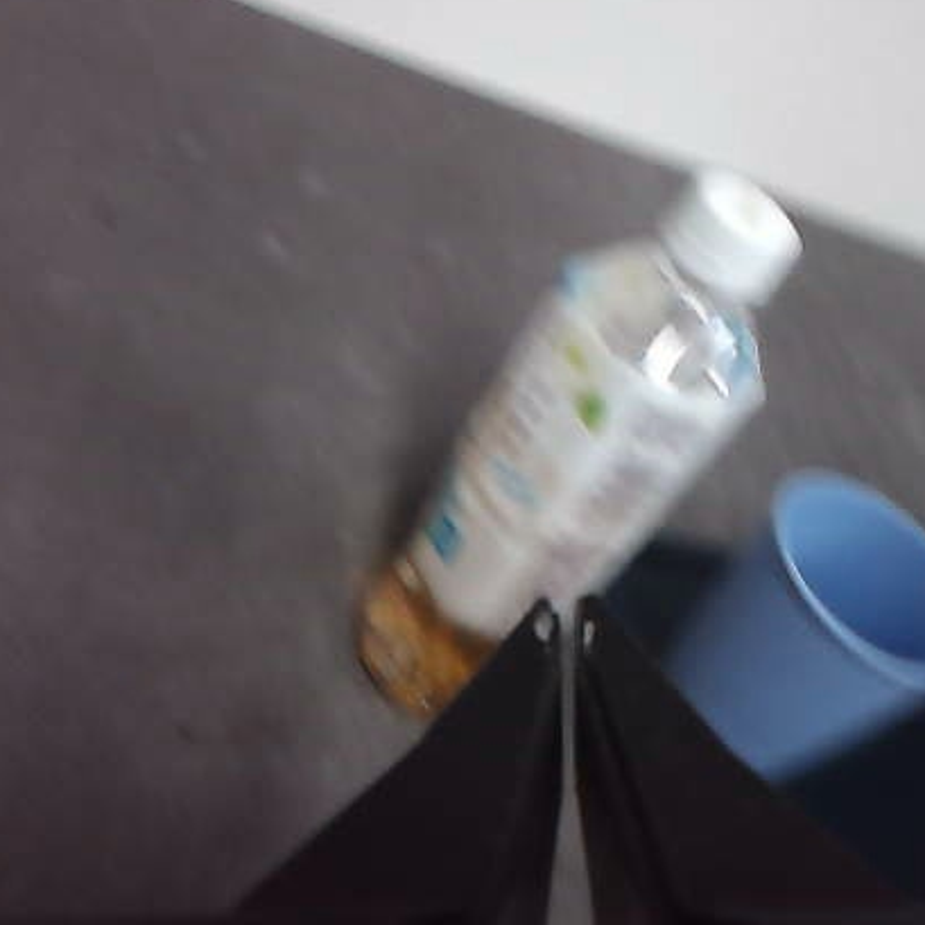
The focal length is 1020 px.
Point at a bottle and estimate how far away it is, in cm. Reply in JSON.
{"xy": [629, 376], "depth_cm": 27.0}
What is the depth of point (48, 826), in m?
0.296
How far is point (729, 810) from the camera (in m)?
0.077
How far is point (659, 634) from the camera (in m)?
0.453
